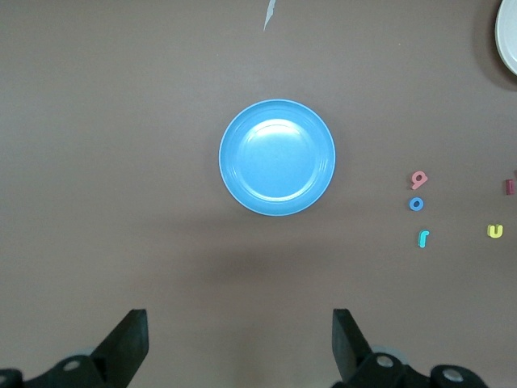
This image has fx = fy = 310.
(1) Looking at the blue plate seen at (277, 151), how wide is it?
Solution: About 7.8 inches
